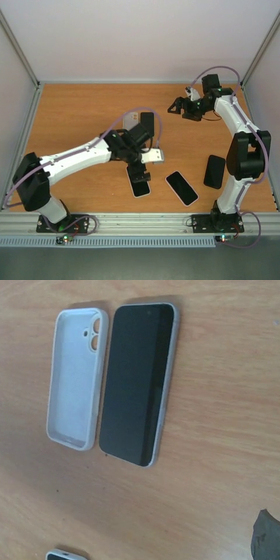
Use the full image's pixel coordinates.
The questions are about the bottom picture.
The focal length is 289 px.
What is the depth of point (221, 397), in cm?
22.7
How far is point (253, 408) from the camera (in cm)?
21.2
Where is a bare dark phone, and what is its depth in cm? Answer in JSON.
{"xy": [137, 381], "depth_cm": 26.8}
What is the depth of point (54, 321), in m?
0.350
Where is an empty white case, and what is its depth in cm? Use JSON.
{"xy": [77, 378], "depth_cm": 32.4}
